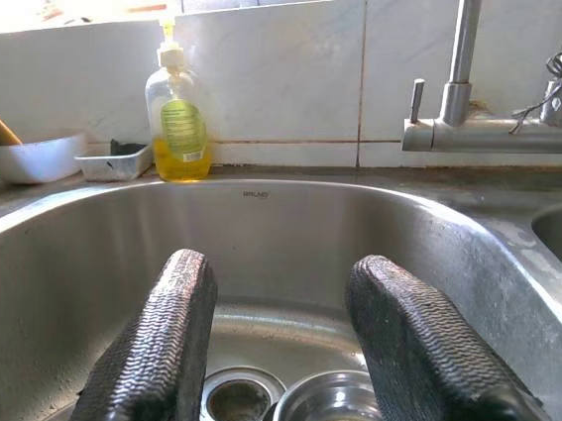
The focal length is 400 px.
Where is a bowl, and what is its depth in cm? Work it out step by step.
Position in the image: (47, 160)
Opposite edges: (32, 143), (37, 182)
Size in the image = √((37 − 32)² + (182 − 143)²) = 39 px
Actual size ≈ 5.1 cm
Depth = focal length × actual size ÷ size in the image = 400 × 5.1 ÷ 39 = 52.3 cm
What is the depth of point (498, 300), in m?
0.280
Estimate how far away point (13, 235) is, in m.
0.388
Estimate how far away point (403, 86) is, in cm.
44.9
